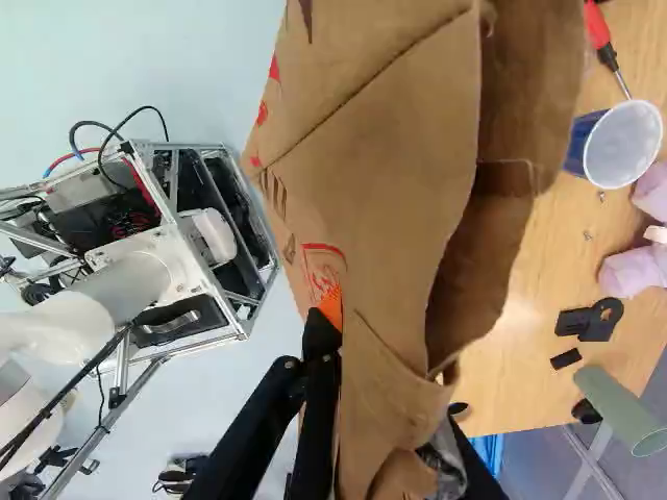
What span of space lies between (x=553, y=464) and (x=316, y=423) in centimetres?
160.0

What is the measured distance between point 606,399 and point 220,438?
2245mm

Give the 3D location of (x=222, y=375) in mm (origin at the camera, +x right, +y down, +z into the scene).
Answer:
(-761, 726, 1561)

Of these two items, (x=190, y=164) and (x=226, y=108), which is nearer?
(x=190, y=164)

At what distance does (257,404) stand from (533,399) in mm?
790

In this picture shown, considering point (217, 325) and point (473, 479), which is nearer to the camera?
point (473, 479)

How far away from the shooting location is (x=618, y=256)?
1.399 ft

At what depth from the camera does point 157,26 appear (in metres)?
0.81

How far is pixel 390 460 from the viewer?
7.7 centimetres

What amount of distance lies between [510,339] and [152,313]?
0.92 m

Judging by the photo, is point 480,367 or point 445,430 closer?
point 445,430

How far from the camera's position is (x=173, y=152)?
1.986 ft

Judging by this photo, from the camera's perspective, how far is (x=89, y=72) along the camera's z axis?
0.86 metres

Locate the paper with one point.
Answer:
(401, 167)

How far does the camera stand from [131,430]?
1.79m

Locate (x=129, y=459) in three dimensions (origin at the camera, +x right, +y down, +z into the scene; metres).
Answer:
(-1.728, 1.615, 1.940)

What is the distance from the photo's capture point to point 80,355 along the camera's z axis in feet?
1.31

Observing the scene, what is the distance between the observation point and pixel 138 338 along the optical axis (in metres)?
0.72
